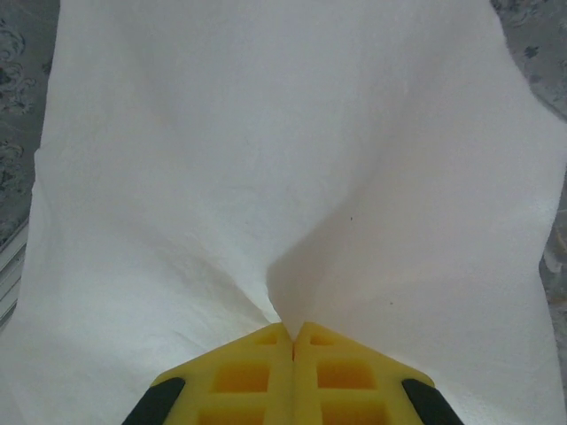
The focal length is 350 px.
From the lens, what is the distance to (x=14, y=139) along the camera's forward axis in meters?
0.234

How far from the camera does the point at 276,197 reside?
85 millimetres

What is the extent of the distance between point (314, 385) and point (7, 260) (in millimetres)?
309

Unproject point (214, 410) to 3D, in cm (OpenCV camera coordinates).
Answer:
(-1.2, 3.2, 5.7)

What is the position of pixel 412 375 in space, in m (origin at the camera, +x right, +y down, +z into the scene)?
(0.023, 0.030, 0.063)

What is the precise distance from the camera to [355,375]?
2.72 inches

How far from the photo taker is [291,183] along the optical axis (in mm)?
85

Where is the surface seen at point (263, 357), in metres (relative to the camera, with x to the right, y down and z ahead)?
(-0.005, 0.030, 0.071)

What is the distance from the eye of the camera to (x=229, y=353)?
0.072 m

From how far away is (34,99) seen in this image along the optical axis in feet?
0.743

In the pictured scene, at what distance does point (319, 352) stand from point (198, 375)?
0.080 feet

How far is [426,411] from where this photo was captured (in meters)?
0.053

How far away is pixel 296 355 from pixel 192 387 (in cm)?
2.2

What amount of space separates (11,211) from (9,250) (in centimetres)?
3.1

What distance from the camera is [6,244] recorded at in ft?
0.886

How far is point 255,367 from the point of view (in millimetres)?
70
